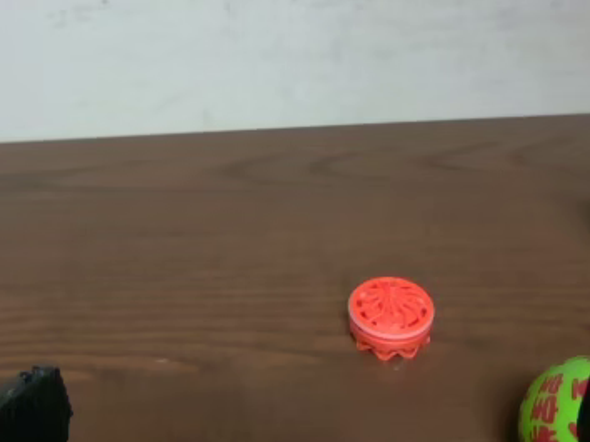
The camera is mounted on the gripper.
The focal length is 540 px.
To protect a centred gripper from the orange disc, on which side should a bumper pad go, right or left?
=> Right.
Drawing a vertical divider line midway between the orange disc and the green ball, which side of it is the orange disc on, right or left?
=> Left.
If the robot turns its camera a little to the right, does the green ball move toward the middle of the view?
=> Yes.
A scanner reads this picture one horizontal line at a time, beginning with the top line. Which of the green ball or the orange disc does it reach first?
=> The orange disc.
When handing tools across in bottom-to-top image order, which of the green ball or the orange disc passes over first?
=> The green ball.
